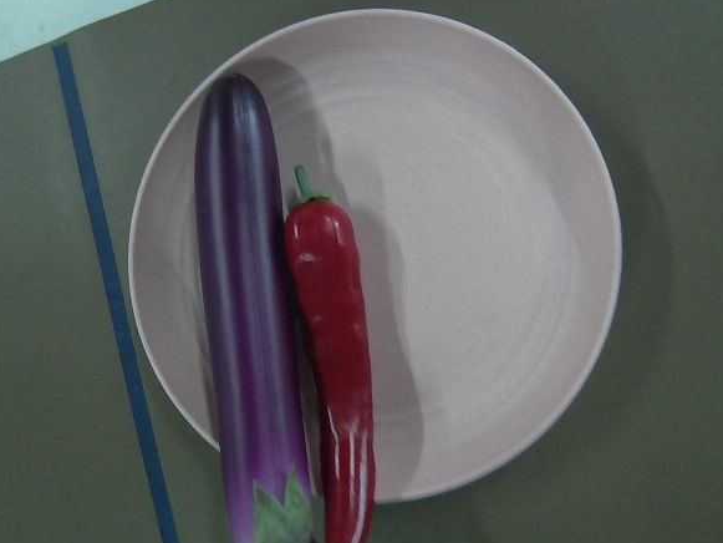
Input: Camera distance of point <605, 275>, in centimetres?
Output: 25
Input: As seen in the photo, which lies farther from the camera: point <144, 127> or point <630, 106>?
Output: point <144, 127>
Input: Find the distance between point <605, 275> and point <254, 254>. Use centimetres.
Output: 16
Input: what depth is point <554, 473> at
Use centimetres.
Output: 28
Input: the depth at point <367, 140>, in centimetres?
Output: 29
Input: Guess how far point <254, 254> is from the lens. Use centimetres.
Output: 26
